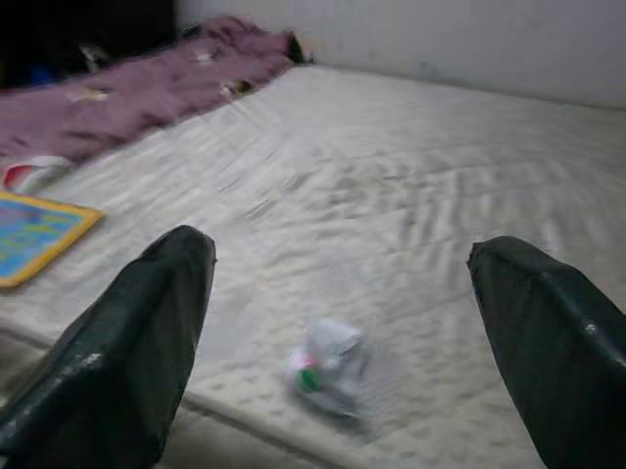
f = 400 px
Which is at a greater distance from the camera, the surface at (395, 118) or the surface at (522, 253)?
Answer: the surface at (395, 118)
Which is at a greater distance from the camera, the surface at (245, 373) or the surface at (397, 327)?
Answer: the surface at (397, 327)
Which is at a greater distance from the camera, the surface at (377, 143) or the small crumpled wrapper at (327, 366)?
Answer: the surface at (377, 143)
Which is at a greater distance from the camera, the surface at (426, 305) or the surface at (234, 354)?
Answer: the surface at (426, 305)
